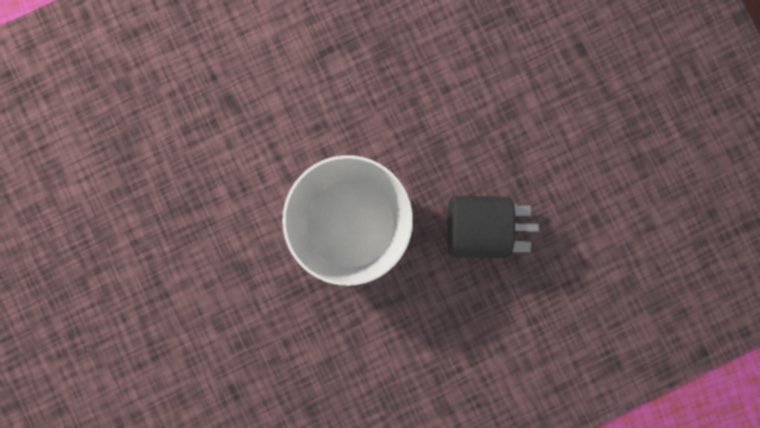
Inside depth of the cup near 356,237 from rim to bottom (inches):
1.9
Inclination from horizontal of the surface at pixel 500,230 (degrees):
3
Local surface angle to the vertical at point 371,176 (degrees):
11
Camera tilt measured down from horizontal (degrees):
87
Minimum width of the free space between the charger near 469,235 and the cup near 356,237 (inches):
1.0
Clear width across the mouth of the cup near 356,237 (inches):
2.7
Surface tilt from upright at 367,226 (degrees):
90
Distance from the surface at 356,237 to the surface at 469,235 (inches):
2.9
